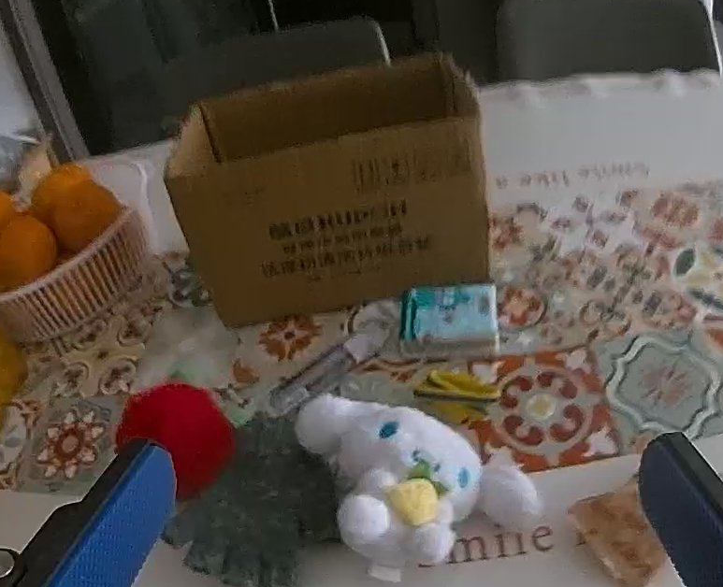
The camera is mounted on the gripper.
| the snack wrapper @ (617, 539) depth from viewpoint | 11 in |
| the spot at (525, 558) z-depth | 12 in |
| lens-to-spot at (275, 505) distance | 13 in |
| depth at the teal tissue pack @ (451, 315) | 16 in |
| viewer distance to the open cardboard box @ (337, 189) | 16 in |
